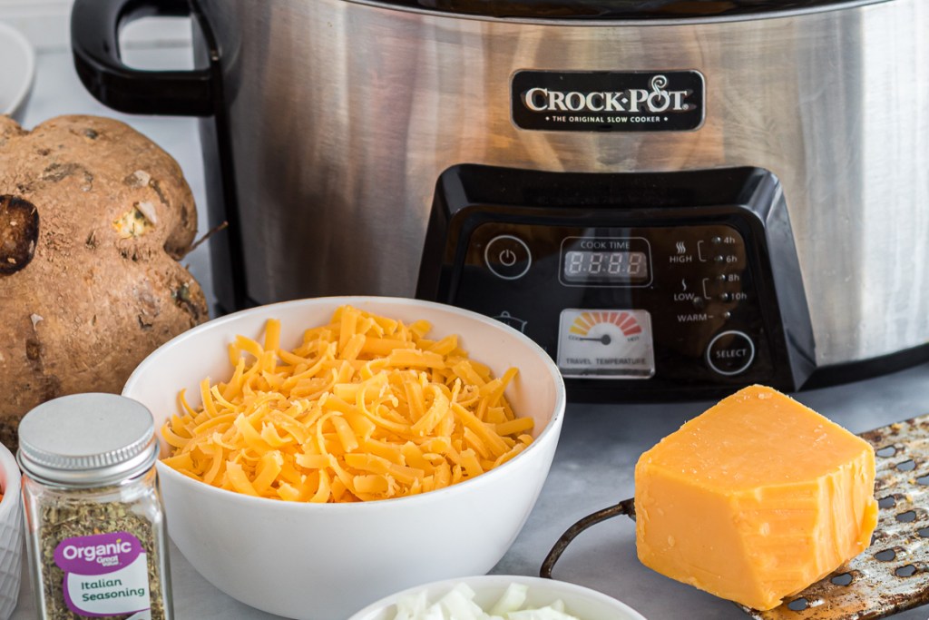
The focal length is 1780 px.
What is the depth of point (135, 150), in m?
0.753
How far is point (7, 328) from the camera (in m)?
0.708
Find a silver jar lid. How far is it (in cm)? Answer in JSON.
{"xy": [87, 439], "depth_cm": 57.0}
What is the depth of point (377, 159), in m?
0.720
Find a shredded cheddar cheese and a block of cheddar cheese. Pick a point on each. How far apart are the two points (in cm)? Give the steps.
Shredded cheddar cheese: at (346, 415), depth: about 65.8 cm
Block of cheddar cheese: at (756, 499), depth: about 61.8 cm
Gap across the image: about 14.7 cm
Depth gap = 65.8 - 61.8 = 4.0 cm
Straight-line distance = sqrt(gap across the image^2 + depth gap^2) = sqrt(14.7^2 + 4.0^2) = 15.2 cm
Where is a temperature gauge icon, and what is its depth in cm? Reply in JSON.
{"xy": [606, 344], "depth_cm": 72.3}
